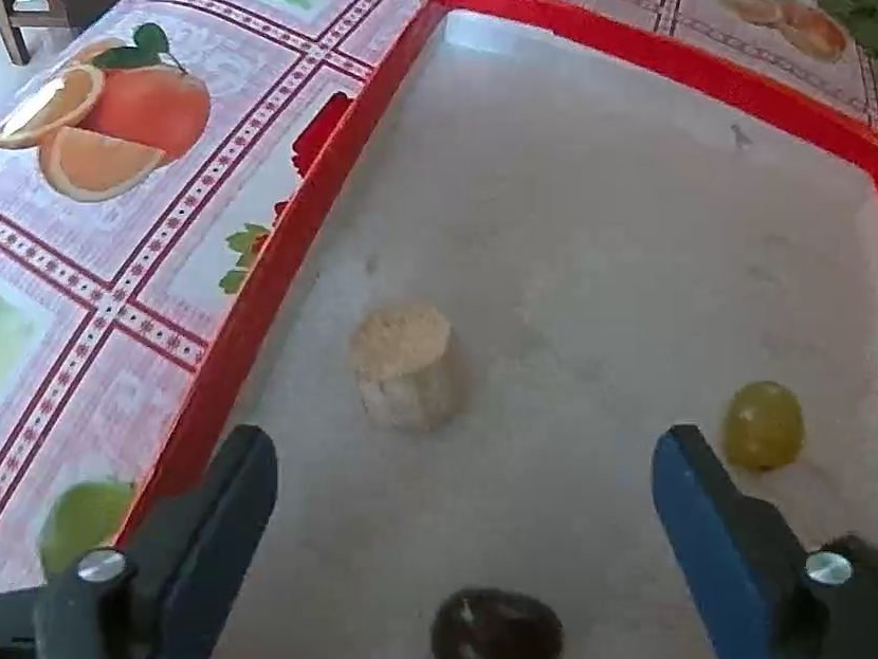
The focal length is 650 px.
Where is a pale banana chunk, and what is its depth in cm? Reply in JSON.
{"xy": [403, 366], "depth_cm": 14.5}
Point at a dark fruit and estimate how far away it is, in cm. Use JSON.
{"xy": [494, 636], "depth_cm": 11.6}
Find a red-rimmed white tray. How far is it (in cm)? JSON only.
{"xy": [683, 62], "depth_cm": 22.8}
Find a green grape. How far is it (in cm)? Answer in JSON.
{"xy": [764, 423], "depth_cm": 15.5}
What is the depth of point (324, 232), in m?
0.183
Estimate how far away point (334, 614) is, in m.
0.131
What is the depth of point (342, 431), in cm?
15.7
